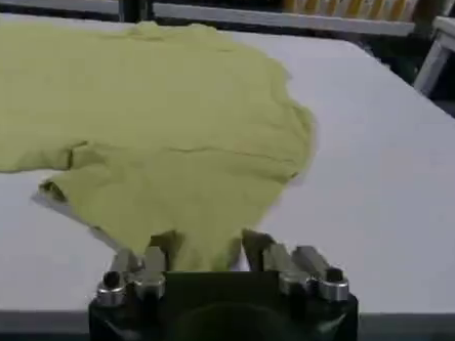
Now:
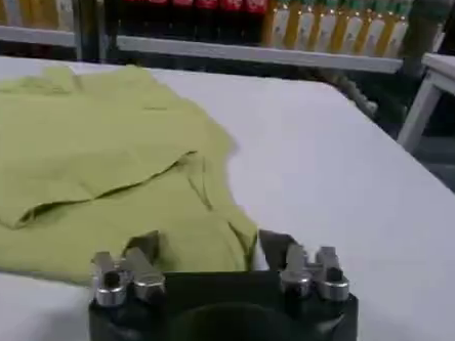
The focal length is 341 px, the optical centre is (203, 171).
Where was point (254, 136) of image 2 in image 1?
[299, 78]
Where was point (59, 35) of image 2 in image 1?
[103, 2]
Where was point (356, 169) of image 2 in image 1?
[377, 99]
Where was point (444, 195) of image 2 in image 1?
[442, 116]
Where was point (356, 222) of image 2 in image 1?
[379, 129]
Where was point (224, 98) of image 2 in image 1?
[270, 51]
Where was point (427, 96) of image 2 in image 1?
[436, 58]
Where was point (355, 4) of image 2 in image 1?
out of view
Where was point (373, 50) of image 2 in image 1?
[388, 14]
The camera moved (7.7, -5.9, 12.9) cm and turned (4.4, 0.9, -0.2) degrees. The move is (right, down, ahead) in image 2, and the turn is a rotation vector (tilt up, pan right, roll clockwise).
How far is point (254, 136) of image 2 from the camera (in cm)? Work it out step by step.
Same point in image 1: (299, 78)
Lens distortion: small
Without the rotation = (299, 78) rotated by (-4.4, -0.9, 0.2) degrees = (292, 106)
Parallax in x = 292 - 254 = 38 px
Pixels from centre = 292 - 203 = 89 px
Depth = (focal length * move right - pixels from centre * move ahead) / parallax = (341 * 7.7 - 89 * 12.9) / 38 = (2625.7 - 1148.1) / 38 = 1477.6 / 38 = 38.9 cm
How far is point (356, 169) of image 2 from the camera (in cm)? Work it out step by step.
Same point in image 1: (377, 99)
Lens distortion: small
Without the rotation = (377, 99) rotated by (-4.4, -0.9, 0.2) degrees = (368, 127)
Parallax in y = 127 - 169 = -42 px
Pixels from centre = 127 - 171 = -44 px
Depth = (focal length * move down - pixels from centre * move ahead) / parallax = (341 * (-5.9) - (-44) * 12.9) / (-42) = (-2011.9 - (-567.6)) / (-42) = -1444.3 / (-42) = 34.4 cm
